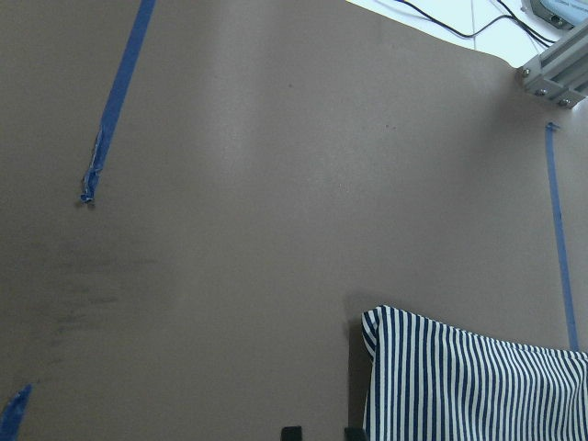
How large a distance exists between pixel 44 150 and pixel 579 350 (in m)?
0.44

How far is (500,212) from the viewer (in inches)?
15.04

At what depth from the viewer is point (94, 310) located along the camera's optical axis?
0.815 ft

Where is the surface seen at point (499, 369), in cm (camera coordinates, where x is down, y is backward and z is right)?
(11.1, -32.1, 15.4)

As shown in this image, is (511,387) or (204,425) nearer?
(204,425)

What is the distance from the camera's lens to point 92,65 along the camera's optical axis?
0.30 meters

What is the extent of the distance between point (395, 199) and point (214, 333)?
7.02 inches

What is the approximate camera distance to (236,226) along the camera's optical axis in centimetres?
29.5

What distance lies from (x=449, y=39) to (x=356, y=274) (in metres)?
0.45

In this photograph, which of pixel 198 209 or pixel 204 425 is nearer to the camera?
pixel 204 425

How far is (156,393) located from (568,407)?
31.6cm

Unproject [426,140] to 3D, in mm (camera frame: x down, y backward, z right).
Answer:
(-74, -380, 118)

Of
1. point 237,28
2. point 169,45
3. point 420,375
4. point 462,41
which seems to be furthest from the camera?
point 462,41

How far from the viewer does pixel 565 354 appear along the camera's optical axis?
35.9 centimetres

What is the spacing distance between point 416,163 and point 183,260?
0.21 meters

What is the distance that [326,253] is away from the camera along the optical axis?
0.31 meters

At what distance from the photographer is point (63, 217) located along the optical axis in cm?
25.9

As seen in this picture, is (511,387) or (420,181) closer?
(511,387)

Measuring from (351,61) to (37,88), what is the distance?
0.812ft

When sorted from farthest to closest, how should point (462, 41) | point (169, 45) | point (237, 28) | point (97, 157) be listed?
point (462, 41)
point (237, 28)
point (169, 45)
point (97, 157)

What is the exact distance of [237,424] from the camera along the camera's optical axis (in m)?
0.26

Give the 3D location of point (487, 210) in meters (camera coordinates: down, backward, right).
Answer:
(-0.011, -0.378, 0.170)

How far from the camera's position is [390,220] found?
0.34 metres
